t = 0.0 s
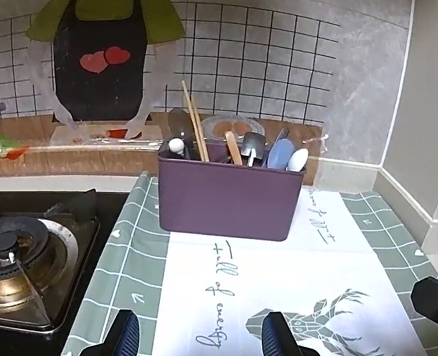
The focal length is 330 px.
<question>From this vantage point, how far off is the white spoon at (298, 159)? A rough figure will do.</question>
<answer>0.43 m</answer>
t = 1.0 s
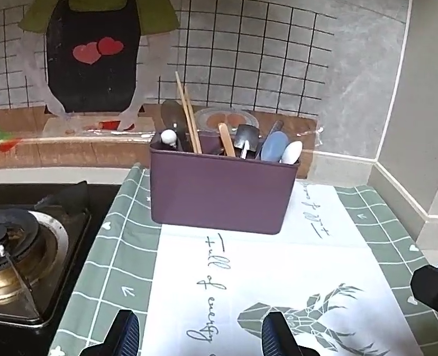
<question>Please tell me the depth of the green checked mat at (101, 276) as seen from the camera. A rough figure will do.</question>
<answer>0.31 m</answer>
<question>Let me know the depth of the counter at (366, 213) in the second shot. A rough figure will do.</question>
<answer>0.52 m</answer>
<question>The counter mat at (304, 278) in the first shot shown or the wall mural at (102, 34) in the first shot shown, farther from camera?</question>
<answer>The wall mural</answer>
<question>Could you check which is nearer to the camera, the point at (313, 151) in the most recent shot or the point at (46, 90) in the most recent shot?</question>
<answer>The point at (46, 90) in the most recent shot</answer>
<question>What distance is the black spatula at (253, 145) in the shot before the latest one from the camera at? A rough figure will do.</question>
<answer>0.46 m</answer>
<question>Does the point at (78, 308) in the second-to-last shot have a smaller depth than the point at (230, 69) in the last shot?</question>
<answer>Yes</answer>
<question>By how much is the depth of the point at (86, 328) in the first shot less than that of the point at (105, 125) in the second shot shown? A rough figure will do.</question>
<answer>0.29 m</answer>
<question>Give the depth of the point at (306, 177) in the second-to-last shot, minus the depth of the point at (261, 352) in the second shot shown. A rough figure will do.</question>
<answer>0.33 m</answer>
